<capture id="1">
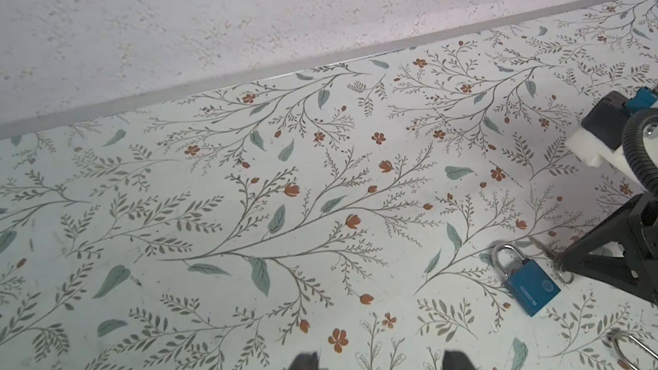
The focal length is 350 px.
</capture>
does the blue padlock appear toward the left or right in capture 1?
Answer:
right
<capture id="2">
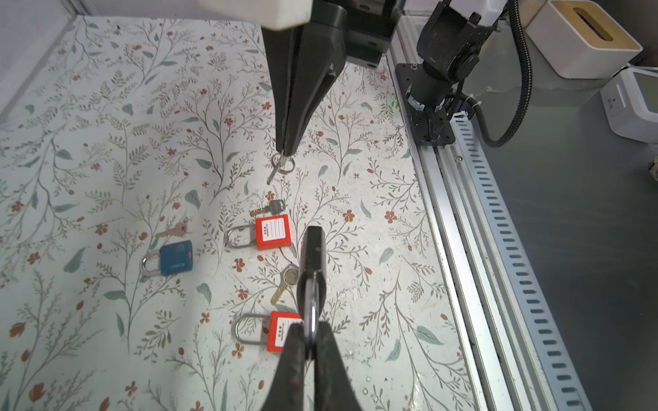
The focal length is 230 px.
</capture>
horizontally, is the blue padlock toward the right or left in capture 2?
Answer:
left
